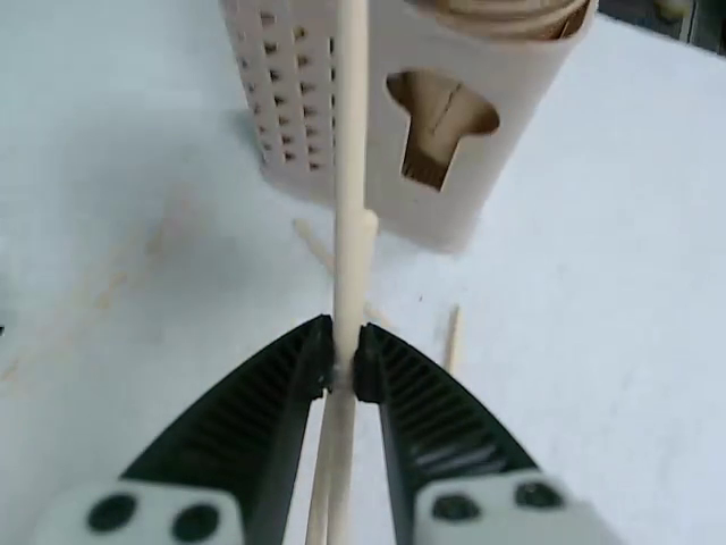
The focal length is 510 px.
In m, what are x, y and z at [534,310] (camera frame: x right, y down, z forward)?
(0.106, 0.027, 0.306)

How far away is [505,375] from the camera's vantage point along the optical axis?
29.1cm

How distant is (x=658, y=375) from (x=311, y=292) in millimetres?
203

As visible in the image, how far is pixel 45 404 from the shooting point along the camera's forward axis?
28.0 cm

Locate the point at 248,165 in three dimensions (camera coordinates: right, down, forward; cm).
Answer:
(-7.2, -6.7, 34.6)

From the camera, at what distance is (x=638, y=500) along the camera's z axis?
0.873ft

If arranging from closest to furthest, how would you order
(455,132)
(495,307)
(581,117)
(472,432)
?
(472,432) < (455,132) < (495,307) < (581,117)

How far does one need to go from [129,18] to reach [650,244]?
408mm

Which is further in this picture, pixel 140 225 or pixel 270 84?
pixel 140 225

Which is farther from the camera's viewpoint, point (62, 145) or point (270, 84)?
point (62, 145)

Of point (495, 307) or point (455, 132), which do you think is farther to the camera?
point (495, 307)

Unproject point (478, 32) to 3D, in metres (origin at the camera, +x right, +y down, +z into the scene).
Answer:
(0.040, -0.076, 0.169)

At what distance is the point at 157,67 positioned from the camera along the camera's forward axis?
1.245 ft

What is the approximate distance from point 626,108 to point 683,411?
0.681ft

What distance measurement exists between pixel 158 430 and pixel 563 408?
21.9 cm

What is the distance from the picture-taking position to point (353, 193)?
123 mm

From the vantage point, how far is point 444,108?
214 millimetres

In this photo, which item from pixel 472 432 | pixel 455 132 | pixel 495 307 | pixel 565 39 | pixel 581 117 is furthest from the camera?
pixel 581 117

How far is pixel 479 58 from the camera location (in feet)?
0.579

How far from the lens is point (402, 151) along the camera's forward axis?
24.5 cm

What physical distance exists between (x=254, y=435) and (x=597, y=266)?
0.927 ft

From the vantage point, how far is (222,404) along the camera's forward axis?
0.326 ft
